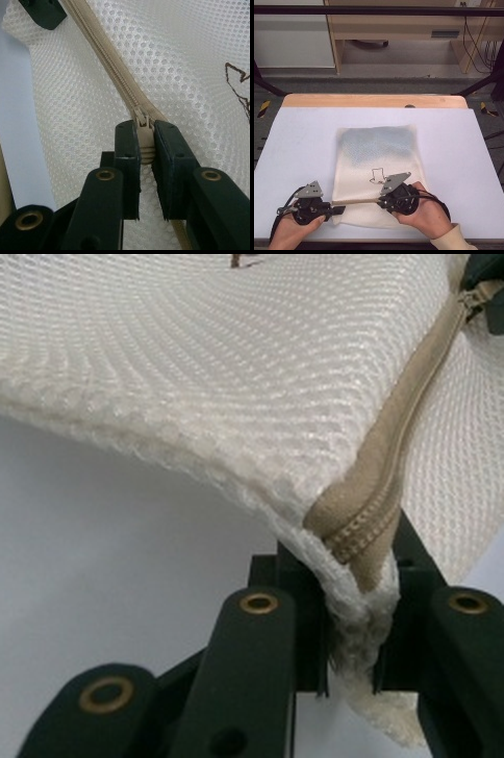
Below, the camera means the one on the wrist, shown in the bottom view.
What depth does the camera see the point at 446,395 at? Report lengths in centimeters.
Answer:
15.6 cm.
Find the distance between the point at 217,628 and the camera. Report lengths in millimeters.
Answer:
65 mm.
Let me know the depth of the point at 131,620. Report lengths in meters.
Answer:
0.115 m.
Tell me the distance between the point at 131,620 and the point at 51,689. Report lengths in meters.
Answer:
0.022 m.
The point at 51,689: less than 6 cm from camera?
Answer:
No.
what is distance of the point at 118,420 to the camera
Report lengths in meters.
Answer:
0.085 m.
